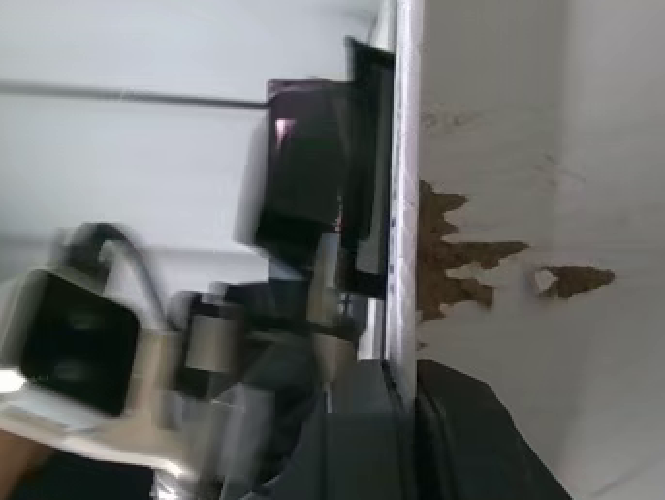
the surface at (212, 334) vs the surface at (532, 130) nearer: the surface at (532, 130)
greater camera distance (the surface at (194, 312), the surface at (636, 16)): the surface at (194, 312)
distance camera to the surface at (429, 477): 73mm
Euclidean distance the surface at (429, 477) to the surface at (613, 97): 86mm
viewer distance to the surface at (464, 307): 122mm
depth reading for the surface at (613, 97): 133mm
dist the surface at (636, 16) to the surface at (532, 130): 30mm
